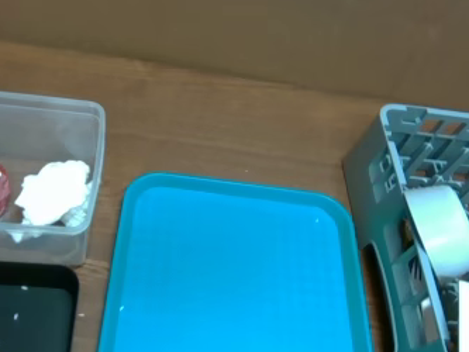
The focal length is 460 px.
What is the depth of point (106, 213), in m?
0.58
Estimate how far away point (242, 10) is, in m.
0.66
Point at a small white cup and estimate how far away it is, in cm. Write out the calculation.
Pixel: (438, 214)
Edges: (418, 239), (468, 219)
Span in pixels = √((468 − 418)² + (239 − 219)²) = 54 px
Real span ≈ 5.3 cm
Distance = focal length × real span / span in pixels = 460 × 5.3 / 54 = 45.1 cm
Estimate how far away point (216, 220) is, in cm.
59.6
